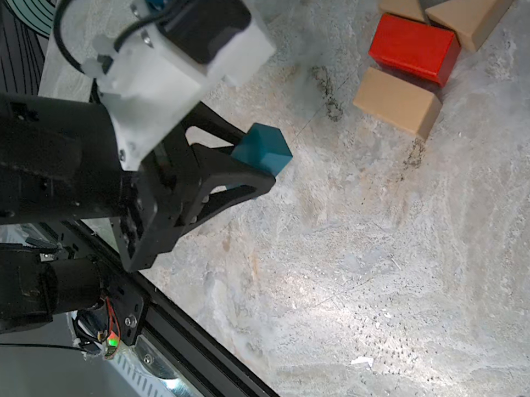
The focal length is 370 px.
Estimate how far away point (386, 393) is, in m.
0.316
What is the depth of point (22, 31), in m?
0.512
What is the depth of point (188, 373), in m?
0.428
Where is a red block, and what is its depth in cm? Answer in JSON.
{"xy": [413, 47], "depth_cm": 27.8}
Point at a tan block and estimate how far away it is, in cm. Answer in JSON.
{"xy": [395, 101], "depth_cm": 28.1}
